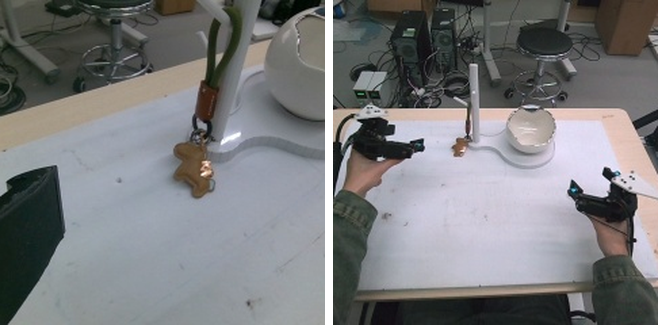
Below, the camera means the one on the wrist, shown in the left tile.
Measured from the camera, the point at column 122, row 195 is 27.3 centimetres away.
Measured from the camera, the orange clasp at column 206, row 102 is 26.8 centimetres away.
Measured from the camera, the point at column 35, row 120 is 36.1 centimetres away.
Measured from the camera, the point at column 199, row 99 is 27.3 centimetres away.
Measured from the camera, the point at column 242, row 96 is 37.7 centimetres away.
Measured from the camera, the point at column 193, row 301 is 21.4 centimetres away.
